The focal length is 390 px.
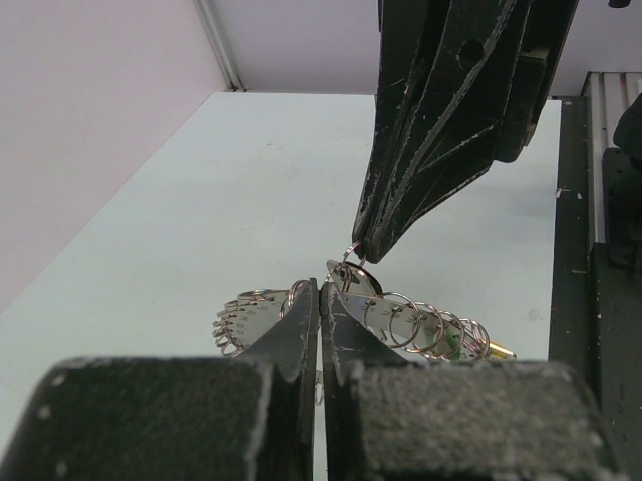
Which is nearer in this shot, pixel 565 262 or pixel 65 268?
pixel 565 262

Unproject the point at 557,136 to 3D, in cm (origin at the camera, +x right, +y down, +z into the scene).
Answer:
(34.7, -15.9, 57.9)

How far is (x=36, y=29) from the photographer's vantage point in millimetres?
560

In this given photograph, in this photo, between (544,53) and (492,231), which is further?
(492,231)

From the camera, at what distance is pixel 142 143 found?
2.473 feet

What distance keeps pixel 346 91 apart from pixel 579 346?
672mm

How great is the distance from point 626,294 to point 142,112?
2.614 ft

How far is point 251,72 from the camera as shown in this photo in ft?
2.984

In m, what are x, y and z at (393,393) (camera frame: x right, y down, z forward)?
(0.006, 0.013, 0.033)

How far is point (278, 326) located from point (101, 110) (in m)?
0.721

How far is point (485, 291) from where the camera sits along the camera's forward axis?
17.19 inches

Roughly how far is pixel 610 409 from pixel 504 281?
0.504 ft

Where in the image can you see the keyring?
(386, 313)

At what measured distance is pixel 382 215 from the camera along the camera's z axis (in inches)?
5.87

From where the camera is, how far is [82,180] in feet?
2.152

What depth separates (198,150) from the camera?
0.751m

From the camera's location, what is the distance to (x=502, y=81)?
15.0 centimetres

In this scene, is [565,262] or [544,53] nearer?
[544,53]
